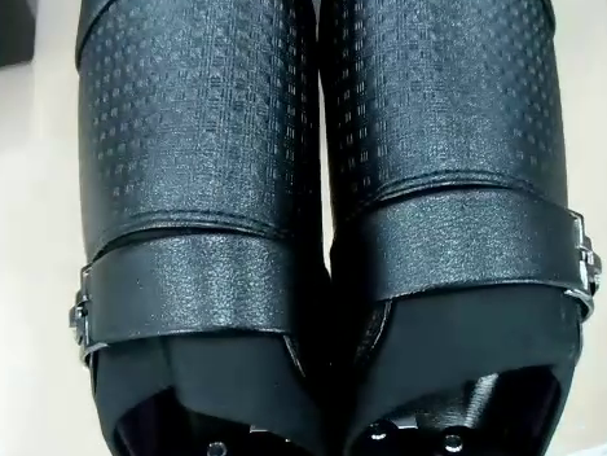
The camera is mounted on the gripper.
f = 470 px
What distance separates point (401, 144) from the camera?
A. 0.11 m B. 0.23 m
A
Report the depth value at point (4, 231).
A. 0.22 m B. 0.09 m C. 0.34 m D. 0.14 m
C
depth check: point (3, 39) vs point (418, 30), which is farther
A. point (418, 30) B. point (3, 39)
B
